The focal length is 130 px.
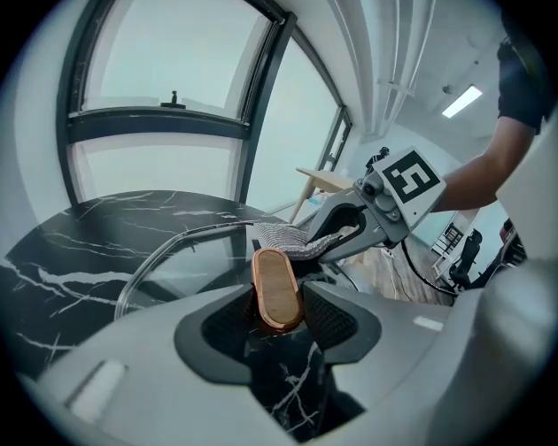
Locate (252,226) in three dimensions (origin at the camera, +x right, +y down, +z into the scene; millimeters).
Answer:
(-52, 8, 261)

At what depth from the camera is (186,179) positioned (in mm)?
639

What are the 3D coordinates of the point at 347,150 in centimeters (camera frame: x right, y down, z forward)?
(159.5, -166.4, 267.6)

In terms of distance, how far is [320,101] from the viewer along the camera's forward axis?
1.18 meters

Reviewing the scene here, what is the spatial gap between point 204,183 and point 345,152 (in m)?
3.14

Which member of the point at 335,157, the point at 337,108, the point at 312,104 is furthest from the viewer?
the point at 335,157

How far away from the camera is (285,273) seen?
10.5 cm

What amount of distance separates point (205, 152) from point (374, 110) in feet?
9.21

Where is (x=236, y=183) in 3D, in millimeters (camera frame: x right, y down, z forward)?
(-299, -281, 905)

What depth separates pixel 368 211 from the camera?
16.4 centimetres

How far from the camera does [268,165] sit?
3.745 ft

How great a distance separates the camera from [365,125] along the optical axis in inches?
84.42

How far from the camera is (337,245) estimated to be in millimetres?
172

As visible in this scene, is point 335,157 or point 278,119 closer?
point 278,119

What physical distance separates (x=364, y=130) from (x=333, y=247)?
3.79 m

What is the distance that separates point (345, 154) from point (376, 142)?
3.670ft

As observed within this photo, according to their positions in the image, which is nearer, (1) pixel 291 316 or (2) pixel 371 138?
(1) pixel 291 316

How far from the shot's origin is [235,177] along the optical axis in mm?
890

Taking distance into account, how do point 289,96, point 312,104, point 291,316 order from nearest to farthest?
point 291,316 < point 289,96 < point 312,104

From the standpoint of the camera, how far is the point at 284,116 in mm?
938

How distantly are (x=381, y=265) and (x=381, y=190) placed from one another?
2.04m

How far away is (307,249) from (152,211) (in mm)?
290

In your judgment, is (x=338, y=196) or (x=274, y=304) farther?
(x=338, y=196)
